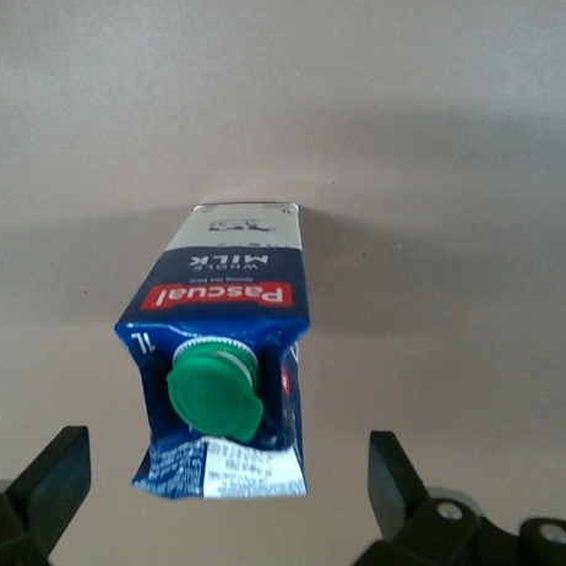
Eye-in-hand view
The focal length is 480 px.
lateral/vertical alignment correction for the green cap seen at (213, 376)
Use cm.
Left 0.5 cm, then up 3.0 cm
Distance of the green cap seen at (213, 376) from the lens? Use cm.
15.7 cm
